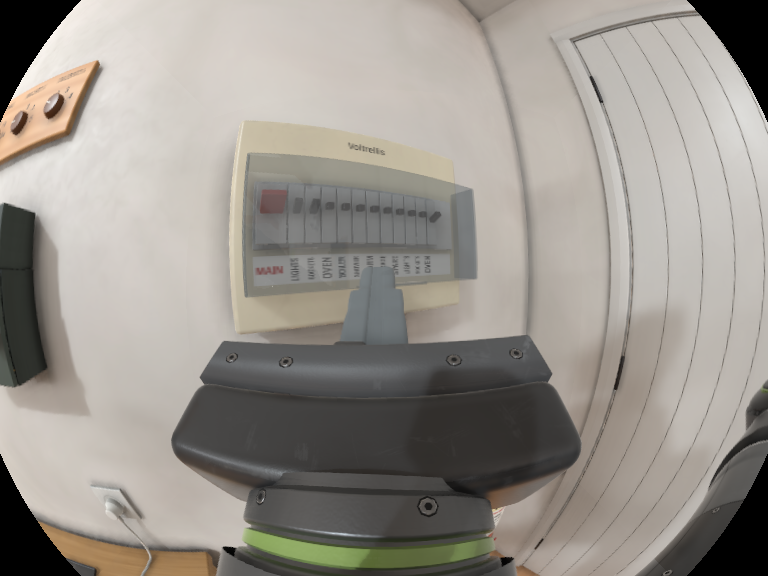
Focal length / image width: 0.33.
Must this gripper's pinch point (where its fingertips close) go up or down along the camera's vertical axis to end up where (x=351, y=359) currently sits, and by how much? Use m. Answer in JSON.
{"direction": "down", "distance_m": 0.026}

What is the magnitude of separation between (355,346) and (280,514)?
0.176ft

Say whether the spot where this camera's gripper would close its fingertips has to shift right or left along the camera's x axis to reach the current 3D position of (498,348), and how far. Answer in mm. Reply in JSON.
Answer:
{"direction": "right", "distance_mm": 40}

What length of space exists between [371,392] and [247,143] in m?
0.278

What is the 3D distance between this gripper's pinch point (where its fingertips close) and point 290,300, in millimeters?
133

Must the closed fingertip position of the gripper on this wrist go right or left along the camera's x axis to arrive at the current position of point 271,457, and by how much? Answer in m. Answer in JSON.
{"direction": "left", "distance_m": 0.021}

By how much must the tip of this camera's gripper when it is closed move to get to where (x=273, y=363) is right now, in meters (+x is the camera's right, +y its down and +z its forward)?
(-0.030, 0.028, -0.094)

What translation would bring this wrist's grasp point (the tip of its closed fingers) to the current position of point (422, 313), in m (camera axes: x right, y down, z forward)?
(0.072, 0.050, 0.280)

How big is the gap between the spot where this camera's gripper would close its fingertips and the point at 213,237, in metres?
0.244

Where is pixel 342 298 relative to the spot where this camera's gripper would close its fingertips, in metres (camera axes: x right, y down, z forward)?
(-0.044, 0.017, 0.121)

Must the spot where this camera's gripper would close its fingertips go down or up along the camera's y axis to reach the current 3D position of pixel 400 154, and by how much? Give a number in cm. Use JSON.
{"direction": "up", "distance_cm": 17.9}

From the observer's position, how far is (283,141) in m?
0.234

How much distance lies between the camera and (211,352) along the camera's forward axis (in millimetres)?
270

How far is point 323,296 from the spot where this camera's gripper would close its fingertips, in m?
0.127

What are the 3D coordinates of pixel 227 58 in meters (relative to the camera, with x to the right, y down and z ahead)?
(-0.250, -0.367, 0.225)

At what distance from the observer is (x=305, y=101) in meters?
0.306

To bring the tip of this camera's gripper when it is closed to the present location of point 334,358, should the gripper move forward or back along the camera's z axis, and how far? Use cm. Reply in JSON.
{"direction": "back", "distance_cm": 9.1}

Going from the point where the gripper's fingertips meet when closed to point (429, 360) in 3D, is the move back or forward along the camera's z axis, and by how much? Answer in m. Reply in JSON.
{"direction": "back", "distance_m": 0.093}

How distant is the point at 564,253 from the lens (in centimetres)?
54.2

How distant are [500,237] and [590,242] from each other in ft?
0.811
